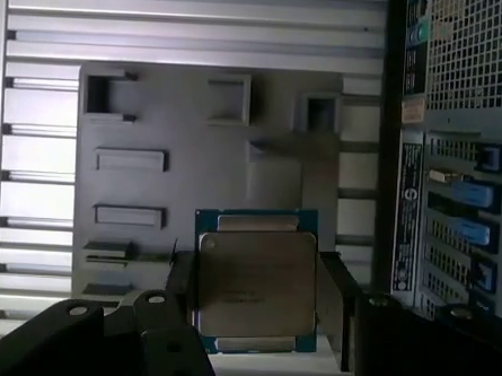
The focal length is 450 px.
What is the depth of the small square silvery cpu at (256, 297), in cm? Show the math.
Actual span ≈ 5.1 cm
Endpoints: (256, 210), (256, 351)
Span in pixels = 351 - 210 = 141 px
Depth = focal length × actual span / span in pixels = 450 × 5.1 / 141 = 16.3 cm
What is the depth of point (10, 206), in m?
0.379
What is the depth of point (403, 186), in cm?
35.6
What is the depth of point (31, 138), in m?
0.377
